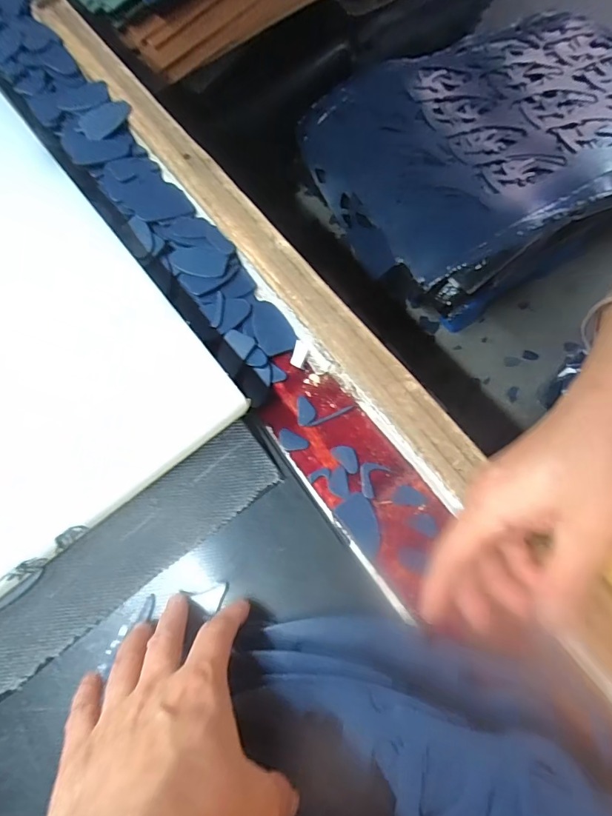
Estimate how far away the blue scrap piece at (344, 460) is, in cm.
30.2
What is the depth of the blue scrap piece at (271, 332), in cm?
33.3
